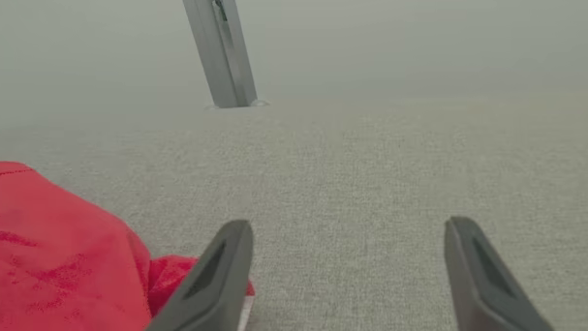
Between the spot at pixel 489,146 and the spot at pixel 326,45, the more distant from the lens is the spot at pixel 326,45.
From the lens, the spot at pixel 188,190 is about 33.1 cm away.
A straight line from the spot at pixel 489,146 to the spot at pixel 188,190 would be 21.2 cm long.
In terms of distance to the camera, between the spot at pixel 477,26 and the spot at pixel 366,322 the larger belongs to the spot at pixel 477,26.
